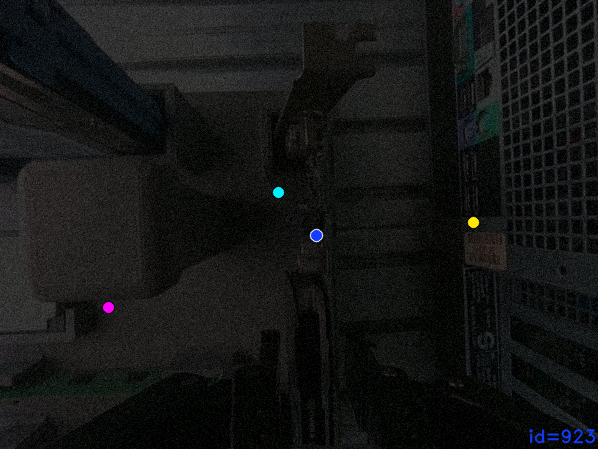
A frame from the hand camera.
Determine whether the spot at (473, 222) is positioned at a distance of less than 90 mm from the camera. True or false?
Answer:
false
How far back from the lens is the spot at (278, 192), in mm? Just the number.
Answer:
214
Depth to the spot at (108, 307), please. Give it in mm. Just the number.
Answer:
208
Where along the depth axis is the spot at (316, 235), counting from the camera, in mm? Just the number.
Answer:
143
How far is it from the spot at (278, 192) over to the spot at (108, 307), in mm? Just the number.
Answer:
116
